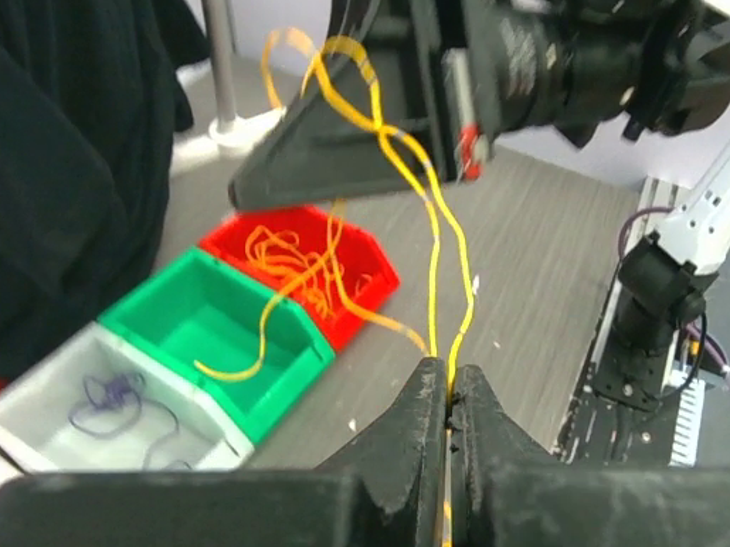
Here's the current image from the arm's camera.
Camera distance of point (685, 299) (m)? 0.559 m, roughly.
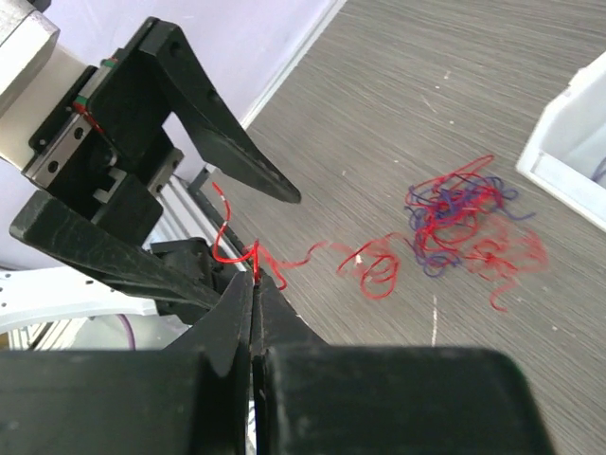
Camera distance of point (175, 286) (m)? 0.210 m, roughly.
